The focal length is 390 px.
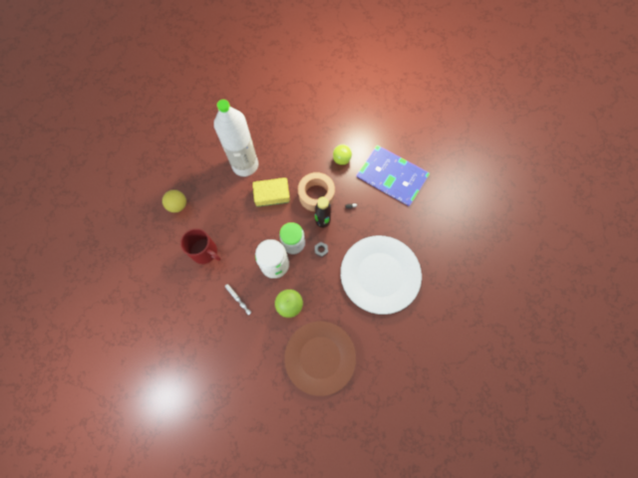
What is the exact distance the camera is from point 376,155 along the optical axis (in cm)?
131.5

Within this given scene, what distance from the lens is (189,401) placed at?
3.520ft

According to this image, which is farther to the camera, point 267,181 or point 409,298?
point 267,181

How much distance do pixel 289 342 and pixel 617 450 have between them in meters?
0.916

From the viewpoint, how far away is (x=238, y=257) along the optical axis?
1210 millimetres

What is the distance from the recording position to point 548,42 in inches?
58.40

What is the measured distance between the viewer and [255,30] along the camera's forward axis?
1515 mm

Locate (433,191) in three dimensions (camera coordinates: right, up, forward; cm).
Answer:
(37.6, 15.6, 127.9)

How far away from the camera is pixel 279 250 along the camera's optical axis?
1.084 m

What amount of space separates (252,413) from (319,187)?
711 mm

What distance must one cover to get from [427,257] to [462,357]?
0.305 metres

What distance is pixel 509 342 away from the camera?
1118mm

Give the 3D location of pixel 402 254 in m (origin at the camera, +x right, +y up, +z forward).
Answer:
(0.257, -0.048, 1.197)

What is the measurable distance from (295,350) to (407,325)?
333 mm

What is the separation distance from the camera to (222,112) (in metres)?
1.031

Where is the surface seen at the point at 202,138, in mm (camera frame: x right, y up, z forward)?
(-405, 350, 1354)

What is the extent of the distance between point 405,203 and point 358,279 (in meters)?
0.300

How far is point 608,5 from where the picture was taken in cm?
154.3

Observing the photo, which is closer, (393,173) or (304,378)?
(304,378)

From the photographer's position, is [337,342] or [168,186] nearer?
[337,342]

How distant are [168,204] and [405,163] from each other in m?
0.776
